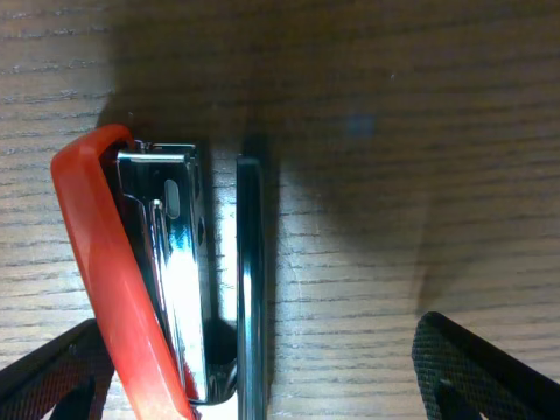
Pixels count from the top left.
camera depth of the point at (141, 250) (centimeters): 7.5
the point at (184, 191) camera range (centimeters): 7.1
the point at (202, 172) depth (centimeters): 8.6
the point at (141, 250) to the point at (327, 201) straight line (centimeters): 4.3
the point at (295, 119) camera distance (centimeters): 8.1
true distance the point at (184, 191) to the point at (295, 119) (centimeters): 2.8
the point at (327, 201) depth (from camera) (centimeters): 8.9
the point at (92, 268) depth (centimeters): 7.2
